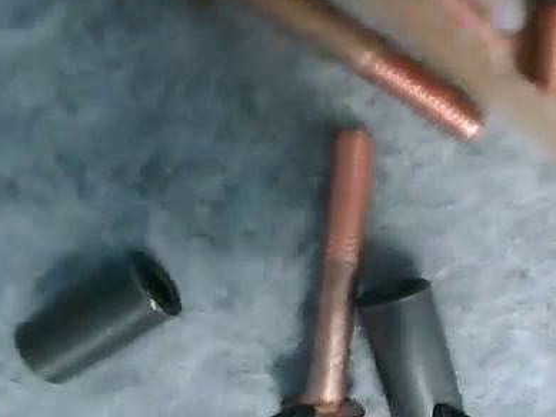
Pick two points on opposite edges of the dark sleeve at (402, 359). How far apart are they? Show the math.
Actual size ≈ 1.7 cm
Edges: (378, 368), (446, 345)
Apparent size = √((446 - 378)² + (368 - 345)²) = 72 px
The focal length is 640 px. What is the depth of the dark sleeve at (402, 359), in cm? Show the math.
Depth = focal length × actual size / apparent size = 640 × 1.7 / 72 = 15.1 cm
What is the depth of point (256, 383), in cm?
16.4
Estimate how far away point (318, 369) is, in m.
0.158
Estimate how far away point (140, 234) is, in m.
0.155
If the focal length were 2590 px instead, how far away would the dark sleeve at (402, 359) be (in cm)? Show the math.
Depth = focal length × actual size / apparent size = 2590 × 1.7 / 72 = 61.2 cm
